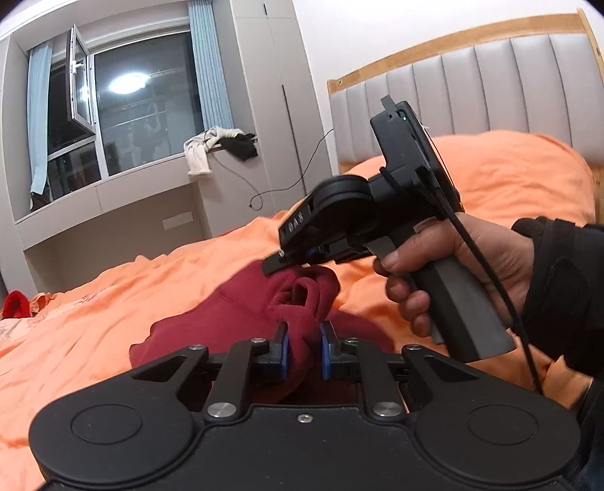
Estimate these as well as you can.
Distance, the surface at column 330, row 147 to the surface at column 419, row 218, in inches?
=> ~80.2 in
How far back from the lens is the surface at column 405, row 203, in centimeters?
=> ~18.5 cm
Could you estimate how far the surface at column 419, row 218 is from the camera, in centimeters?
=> ~19.2 cm
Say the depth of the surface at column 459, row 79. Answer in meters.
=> ~0.805 m
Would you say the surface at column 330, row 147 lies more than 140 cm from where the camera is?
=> yes
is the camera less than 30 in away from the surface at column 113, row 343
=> yes
